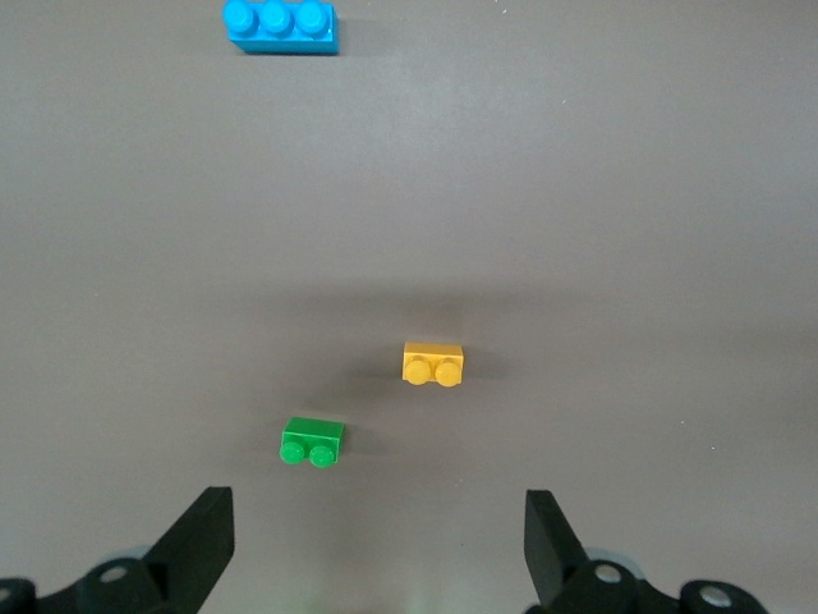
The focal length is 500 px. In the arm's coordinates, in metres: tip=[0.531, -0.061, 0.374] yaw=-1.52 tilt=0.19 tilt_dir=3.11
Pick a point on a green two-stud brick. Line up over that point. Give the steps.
Green two-stud brick: at (308, 438)
Where the gripper would land: (408, 273)
Offset right in the image ≈ -0.111 m
Offset up in the image ≈ -0.171 m
Image right, in the arm's axes = (cos(yaw), sin(yaw)) = (cos(-1.52), sin(-1.52)) = (0.051, -0.999)
Image up, in the arm's axes = (-sin(yaw), cos(yaw)) = (0.999, 0.051)
Move = offset right · image right + offset up · image up = -0.111 · (0.051, -0.999) + (-0.171) · (0.999, 0.051) = (-0.176, 0.102) m
New position = tip + move = (0.531, -0.061) + (-0.176, 0.102) = (0.355, 0.041) m
Distance to move = √((-0.176)² + 0.102²) = 0.203 m
Lined up before the move (within 0.02 m)? 0.203 ≥ 0.02, so no
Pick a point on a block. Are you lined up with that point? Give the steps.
Block: at (274, 26)
Where the gripper would land: (408, 273)
Offset right in the image ≈ -0.112 m
Offset up in the image ≈ 0.231 m
Image right, in the arm's axes = (cos(yaw), sin(yaw)) = (cos(-1.52), sin(-1.52)) = (0.051, -0.999)
Image up, in the arm's axes = (-sin(yaw), cos(yaw)) = (0.999, 0.051)
Move = offset right · image right + offset up · image up = -0.112 · (0.051, -0.999) + 0.231 · (0.999, 0.051) = (0.225, 0.124) m
New position = tip + move = (0.531, -0.061) + (0.225, 0.124) = (0.756, 0.063) m
Distance to move = √(0.225² + 0.124²) = 0.257 m
Lined up (within 0.02 m)? 0.257 ≥ 0.02, so no
